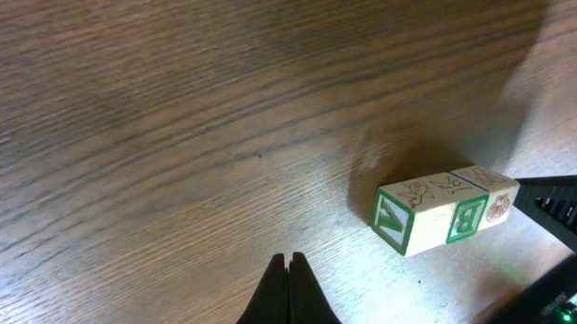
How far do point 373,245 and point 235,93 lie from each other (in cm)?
13.6

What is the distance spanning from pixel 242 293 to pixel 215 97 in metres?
0.11

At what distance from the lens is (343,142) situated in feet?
0.51

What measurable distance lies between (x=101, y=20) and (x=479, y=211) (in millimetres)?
201

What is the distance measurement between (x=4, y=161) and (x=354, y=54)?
0.14m

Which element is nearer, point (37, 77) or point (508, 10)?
point (37, 77)

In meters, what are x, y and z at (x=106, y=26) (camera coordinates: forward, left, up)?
(0.096, 0.057, 0.043)

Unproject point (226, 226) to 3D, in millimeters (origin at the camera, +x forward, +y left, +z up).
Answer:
(144, 29, -30)

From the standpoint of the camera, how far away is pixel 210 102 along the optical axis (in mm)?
119

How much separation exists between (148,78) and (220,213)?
6.5cm

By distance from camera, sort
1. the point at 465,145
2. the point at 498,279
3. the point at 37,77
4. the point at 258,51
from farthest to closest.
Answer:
1. the point at 498,279
2. the point at 465,145
3. the point at 258,51
4. the point at 37,77

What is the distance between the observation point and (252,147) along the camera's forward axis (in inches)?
5.26

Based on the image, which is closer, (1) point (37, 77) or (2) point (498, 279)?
(1) point (37, 77)

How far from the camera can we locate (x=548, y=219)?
0.633ft

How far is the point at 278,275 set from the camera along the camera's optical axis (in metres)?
0.08

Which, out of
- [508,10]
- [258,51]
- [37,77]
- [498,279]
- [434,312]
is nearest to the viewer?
[37,77]

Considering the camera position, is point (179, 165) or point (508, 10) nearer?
point (179, 165)

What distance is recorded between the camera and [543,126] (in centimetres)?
23.4

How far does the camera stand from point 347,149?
0.515ft

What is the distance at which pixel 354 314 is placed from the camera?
0.22 meters

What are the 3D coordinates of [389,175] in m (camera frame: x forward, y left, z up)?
(0.178, -0.059, -0.008)

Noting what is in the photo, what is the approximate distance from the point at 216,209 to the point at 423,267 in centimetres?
18.0

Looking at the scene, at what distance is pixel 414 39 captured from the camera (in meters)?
0.15
